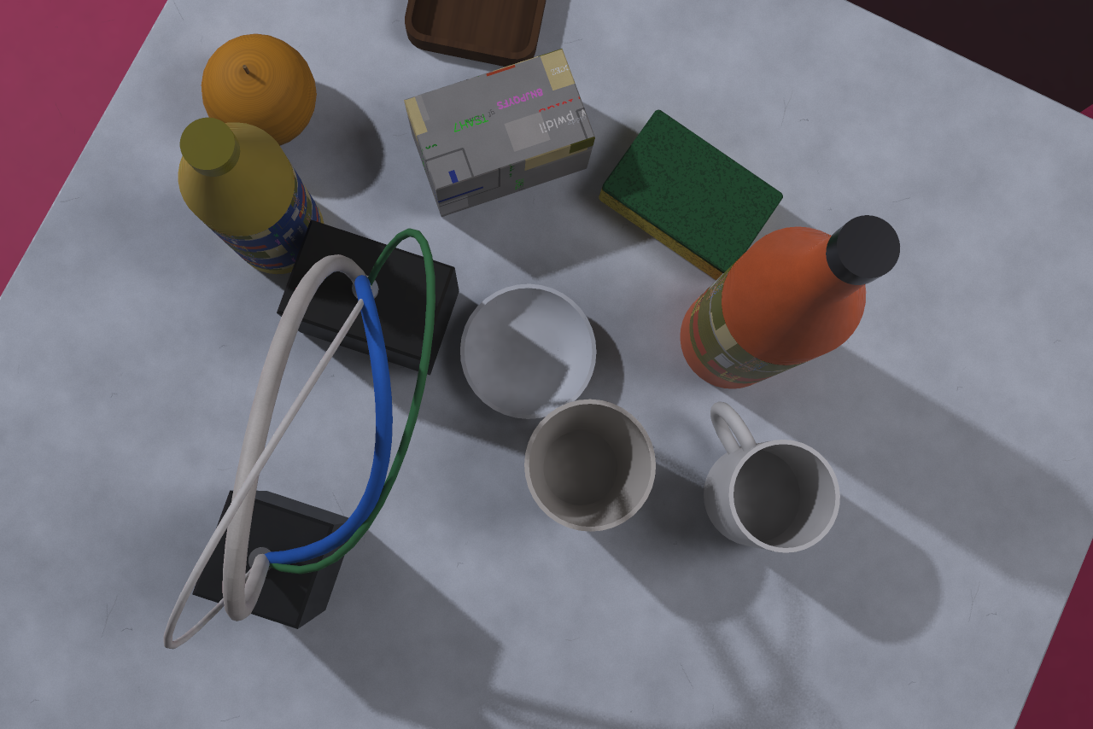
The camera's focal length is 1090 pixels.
what is distance of the sponge at (689, 195) to the camera
(in cm)
78.5

Can you tell me whether the box at (500, 131) or the bottle at (786, 301) is closer to the camera?
bottle

Which one's nearer, pixel (1090, 691) or pixel (845, 552)?
pixel (845, 552)

Determine whether the cup at (590, 465) is positioned at a distance of less than 37 centimeters from the camera. Yes or no?
No

How much distance separates the camera from pixel (583, 139)? (in cm)
74.4

